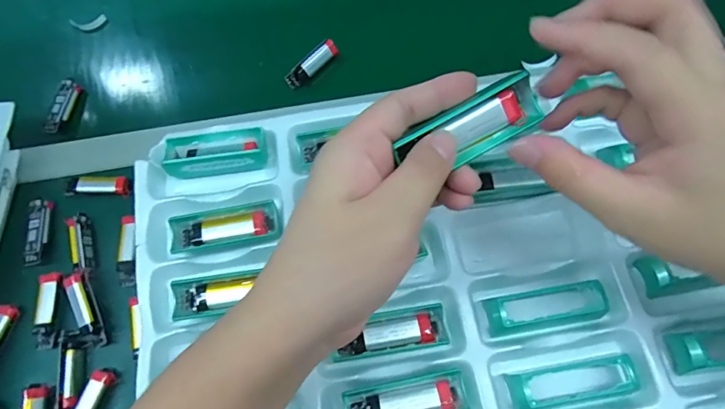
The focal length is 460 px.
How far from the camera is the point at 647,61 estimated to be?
19.0 cm

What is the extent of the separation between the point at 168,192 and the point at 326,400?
20.5 cm

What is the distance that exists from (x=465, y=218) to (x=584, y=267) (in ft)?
0.306

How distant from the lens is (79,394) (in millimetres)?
404

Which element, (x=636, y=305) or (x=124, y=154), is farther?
(x=124, y=154)

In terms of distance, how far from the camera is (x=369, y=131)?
0.212m

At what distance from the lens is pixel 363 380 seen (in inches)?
11.88

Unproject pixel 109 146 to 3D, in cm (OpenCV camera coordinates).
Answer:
(-28.2, -6.5, 50.7)

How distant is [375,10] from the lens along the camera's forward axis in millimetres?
915

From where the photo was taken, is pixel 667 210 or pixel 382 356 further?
pixel 382 356

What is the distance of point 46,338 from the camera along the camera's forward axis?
0.418m

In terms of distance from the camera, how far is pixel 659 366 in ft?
0.964

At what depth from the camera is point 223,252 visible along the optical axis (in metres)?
0.333

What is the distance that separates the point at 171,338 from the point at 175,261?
0.179 feet

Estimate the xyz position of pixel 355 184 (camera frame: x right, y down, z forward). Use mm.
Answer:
(-3, -9, 202)

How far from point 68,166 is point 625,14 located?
53.3cm

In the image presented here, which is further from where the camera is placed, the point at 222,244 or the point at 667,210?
the point at 222,244

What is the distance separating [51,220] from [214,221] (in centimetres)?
23.4

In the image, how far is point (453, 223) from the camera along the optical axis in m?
0.341

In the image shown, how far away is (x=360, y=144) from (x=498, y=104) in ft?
0.252

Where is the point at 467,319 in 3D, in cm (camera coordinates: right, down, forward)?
(7.2, 7.8, 31.1)

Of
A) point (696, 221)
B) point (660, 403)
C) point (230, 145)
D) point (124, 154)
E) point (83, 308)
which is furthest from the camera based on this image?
point (124, 154)

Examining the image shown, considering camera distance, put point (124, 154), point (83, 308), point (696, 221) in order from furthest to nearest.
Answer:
1. point (124, 154)
2. point (83, 308)
3. point (696, 221)
